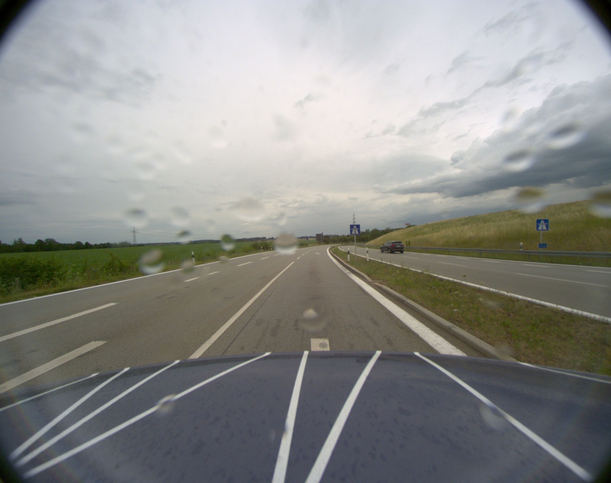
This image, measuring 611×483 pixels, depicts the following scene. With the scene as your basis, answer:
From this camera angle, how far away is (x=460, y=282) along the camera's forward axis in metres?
8.13

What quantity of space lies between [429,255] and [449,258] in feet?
15.2

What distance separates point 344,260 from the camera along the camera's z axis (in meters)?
18.3

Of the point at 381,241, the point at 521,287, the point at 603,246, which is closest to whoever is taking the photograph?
the point at 521,287

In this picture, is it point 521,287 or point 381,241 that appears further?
point 381,241

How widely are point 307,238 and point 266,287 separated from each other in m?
68.4

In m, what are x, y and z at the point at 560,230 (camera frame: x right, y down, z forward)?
(24.75, -1.29, 20.92)

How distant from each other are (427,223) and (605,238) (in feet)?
149

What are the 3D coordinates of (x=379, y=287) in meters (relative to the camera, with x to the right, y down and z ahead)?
(2.57, 1.52, 7.55)

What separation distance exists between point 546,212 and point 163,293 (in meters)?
47.8

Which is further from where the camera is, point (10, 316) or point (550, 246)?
point (550, 246)

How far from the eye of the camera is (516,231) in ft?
80.9

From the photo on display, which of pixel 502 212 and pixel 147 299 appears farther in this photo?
pixel 502 212

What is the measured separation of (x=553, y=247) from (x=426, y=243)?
18.5 meters

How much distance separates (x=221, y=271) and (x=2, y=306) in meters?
7.50

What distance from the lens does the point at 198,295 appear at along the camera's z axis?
6.83 m

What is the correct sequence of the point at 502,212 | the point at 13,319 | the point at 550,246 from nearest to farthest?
1. the point at 13,319
2. the point at 550,246
3. the point at 502,212

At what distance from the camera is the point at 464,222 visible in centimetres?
4290

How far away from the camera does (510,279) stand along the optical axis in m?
8.69

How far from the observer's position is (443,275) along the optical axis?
9.86 metres

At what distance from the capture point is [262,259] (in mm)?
20807

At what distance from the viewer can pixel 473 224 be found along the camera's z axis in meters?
38.7

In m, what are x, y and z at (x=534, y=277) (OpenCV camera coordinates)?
(9.78, 1.43, 9.22)
